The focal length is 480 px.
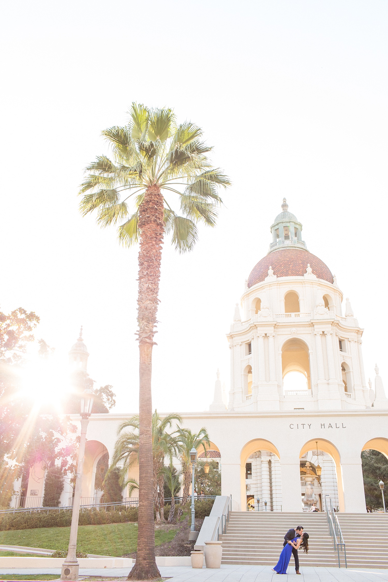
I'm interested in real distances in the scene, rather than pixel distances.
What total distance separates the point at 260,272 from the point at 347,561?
100 ft

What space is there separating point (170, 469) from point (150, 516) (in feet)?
41.3

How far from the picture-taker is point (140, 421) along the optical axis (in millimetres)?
13586

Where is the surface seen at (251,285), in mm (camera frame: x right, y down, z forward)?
(5492, -535, 46125)

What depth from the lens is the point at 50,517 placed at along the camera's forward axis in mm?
23500

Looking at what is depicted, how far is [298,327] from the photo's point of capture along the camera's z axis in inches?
1598

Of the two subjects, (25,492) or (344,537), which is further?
(25,492)

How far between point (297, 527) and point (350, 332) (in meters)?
30.4

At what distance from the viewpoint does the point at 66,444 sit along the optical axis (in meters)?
30.0

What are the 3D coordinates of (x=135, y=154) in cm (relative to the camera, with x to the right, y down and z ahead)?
(-192, -447, 1565)

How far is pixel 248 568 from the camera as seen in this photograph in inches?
638

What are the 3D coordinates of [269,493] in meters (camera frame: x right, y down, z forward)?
(6.88, 18.38, 43.56)

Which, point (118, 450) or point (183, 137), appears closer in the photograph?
point (183, 137)

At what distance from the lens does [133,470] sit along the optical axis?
3081 centimetres

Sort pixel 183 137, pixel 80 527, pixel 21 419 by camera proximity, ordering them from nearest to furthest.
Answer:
pixel 183 137, pixel 21 419, pixel 80 527

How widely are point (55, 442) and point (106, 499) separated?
11.6 m

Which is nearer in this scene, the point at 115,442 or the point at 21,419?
the point at 21,419

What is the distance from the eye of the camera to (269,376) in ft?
127

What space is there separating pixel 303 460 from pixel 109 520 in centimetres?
3364

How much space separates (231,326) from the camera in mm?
44438

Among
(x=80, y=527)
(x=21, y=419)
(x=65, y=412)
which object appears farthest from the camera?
(x=65, y=412)

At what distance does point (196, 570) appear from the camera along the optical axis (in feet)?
49.8

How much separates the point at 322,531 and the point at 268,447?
12641mm
